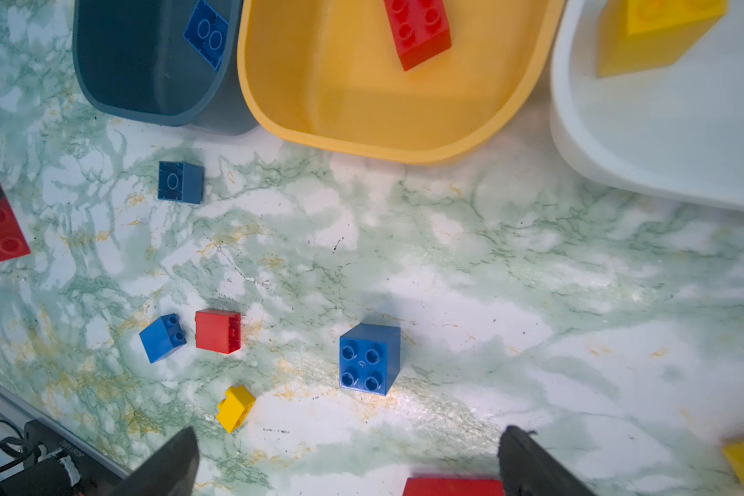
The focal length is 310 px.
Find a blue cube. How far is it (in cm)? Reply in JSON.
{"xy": [370, 343], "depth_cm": 19.2}
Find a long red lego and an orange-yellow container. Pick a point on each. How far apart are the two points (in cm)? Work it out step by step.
Long red lego: at (419, 27), depth ~ 18.5 cm
Orange-yellow container: at (330, 90), depth ~ 22.9 cm
Offset across the image ~ 5.7 cm
Depth offset = 22.9 - 18.5 = 4.4 cm
Total distance = sqrt(offset across the image**2 + depth offset**2) = sqrt(5.7**2 + 4.4**2) = 7.2 cm
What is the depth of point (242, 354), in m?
0.281
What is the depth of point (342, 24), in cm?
22.2
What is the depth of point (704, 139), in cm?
15.5
